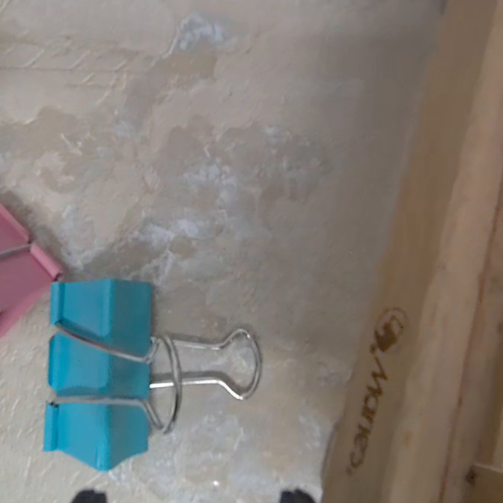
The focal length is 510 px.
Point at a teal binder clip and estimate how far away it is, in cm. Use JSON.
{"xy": [104, 415], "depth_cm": 14.7}
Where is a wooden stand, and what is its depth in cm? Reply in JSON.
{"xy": [423, 483], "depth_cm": 11.4}
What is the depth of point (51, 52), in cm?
18.8
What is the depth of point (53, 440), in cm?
16.2
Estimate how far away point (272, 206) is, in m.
0.177
